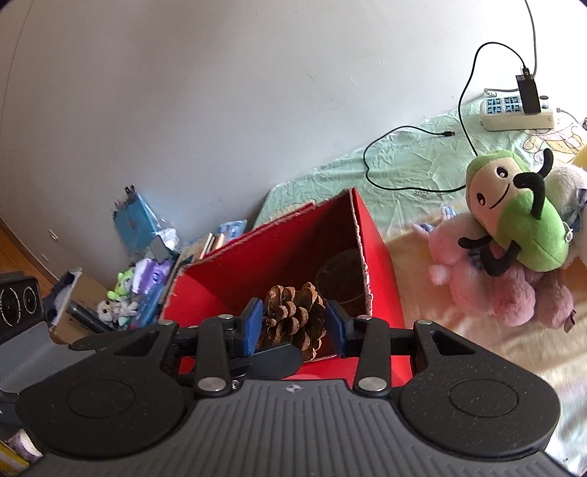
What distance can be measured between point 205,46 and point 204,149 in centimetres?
29.0

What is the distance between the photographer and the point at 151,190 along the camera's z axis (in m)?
0.833

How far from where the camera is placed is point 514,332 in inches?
7.42

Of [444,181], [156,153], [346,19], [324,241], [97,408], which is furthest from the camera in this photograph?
[156,153]

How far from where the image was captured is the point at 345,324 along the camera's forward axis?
9.8 centimetres

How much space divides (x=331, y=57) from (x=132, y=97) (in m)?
0.557

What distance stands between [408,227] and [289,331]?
0.971 ft

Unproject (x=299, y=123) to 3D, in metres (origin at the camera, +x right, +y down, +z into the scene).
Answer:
(0.011, -0.275, 0.619)

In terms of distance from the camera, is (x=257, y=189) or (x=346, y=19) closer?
(x=346, y=19)

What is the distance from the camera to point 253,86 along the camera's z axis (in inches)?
22.37

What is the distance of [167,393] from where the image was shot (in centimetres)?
4.9

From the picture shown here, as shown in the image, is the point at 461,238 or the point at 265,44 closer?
the point at 461,238

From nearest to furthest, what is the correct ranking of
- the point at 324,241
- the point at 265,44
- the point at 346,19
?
the point at 324,241, the point at 346,19, the point at 265,44

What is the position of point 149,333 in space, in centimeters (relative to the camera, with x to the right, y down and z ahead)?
(-4.6, 3.0, 7.4)

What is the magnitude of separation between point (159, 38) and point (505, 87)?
85.2cm

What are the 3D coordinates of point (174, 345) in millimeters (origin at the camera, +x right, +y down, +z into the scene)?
(-40, 35, 79)

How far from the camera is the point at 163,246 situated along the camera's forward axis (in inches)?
30.65

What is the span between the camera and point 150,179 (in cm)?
80.2

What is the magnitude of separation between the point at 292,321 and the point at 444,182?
370 millimetres

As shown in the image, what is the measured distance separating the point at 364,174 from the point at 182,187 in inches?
22.31

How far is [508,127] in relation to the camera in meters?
0.356

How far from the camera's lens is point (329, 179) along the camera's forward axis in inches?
23.86

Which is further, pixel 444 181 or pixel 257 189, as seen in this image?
pixel 257 189
